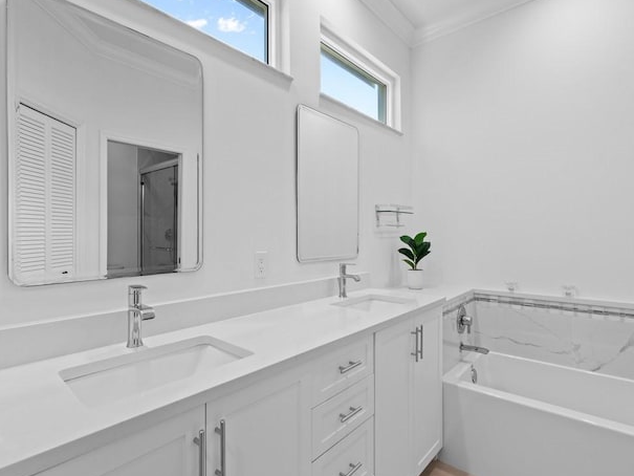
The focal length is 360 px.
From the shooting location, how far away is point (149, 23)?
128cm

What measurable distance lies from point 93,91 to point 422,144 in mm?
2366

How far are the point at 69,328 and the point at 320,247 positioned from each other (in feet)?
3.94

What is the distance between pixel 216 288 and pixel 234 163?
533 millimetres

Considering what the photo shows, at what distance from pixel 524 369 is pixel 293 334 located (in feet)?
6.05

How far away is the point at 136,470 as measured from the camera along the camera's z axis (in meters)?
0.71

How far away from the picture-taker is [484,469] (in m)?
1.84

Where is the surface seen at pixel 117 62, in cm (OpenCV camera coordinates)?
(-65, -57, 119)

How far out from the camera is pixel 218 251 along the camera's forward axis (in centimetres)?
148

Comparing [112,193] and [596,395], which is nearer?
[112,193]

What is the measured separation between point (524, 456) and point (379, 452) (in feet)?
2.76

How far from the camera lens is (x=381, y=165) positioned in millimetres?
2560

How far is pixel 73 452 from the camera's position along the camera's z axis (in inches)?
24.0

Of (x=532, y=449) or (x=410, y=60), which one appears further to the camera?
(x=410, y=60)

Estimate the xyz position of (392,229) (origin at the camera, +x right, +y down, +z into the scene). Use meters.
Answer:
(0.56, -0.07, 2.64)

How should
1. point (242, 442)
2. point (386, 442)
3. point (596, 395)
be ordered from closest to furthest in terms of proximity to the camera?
point (242, 442)
point (386, 442)
point (596, 395)

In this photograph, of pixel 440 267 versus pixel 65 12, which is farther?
pixel 440 267

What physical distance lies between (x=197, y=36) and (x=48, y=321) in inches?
44.3

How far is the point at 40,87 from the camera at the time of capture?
1.03m

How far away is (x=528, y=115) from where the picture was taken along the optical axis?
7.89 ft

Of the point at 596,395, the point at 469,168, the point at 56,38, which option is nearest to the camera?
the point at 56,38

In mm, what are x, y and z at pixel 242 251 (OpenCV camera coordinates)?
(-322, 57, 1574)

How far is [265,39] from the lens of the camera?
1.82m
